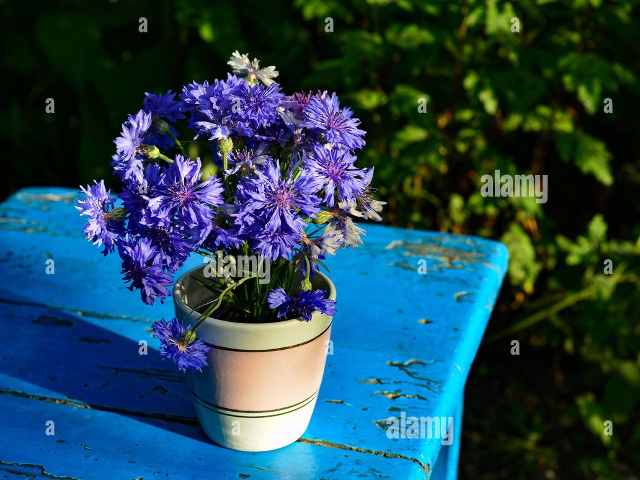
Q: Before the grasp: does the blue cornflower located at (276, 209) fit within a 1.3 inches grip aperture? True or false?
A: false
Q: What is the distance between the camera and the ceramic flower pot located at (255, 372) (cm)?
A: The camera is 74.4 centimeters from the ceramic flower pot located at (255, 372).
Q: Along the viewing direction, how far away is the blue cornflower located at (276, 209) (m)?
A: About 0.687 meters.
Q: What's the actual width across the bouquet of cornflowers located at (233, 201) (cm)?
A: I'd say 15.1 centimeters.
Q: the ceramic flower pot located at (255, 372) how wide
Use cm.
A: Best guess: 8.4 centimeters.
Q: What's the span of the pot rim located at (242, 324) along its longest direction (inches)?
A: 3.5 inches, roughly.
